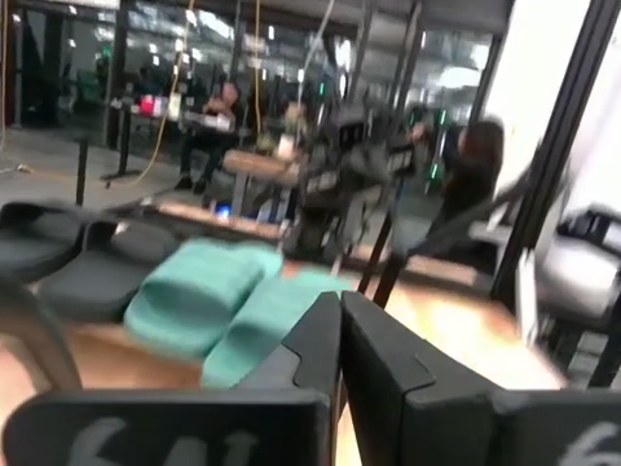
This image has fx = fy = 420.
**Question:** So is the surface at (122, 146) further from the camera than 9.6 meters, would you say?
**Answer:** no

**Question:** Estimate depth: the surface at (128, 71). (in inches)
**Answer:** 179.8 inches

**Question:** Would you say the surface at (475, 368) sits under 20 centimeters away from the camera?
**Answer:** no

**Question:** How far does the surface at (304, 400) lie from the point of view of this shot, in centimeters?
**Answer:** 3.4 centimeters

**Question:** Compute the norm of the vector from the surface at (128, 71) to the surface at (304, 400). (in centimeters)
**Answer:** 526.7 centimeters

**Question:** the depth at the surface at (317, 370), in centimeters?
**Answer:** 6.3 centimeters

